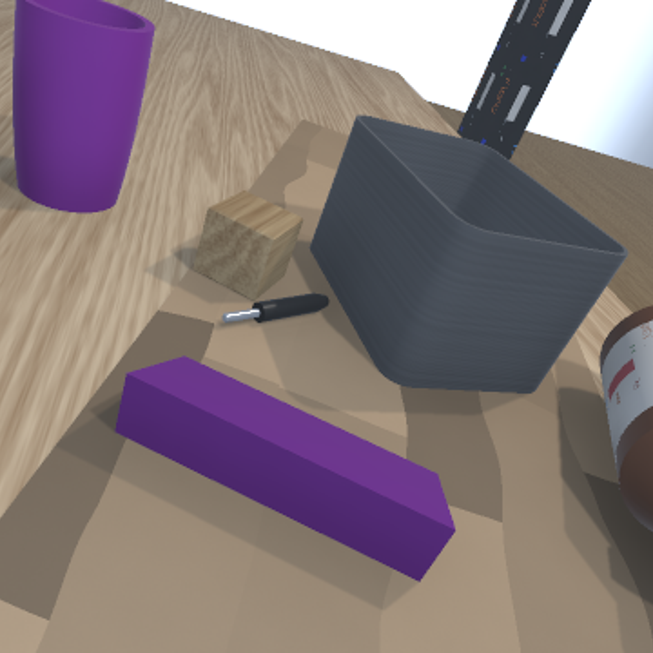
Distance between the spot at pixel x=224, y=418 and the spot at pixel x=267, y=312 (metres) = 0.093
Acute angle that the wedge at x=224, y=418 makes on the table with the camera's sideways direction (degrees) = 16
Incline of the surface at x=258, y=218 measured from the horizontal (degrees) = 1
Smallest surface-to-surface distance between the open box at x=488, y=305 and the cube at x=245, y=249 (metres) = 0.025
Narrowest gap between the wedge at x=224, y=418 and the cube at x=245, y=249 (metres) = 0.056
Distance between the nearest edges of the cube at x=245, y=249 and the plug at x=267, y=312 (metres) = 0.008
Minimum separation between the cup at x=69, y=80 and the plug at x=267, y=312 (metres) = 0.100
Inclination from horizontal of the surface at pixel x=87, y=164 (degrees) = 85
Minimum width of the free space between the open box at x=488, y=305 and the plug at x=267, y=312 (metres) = 0.011
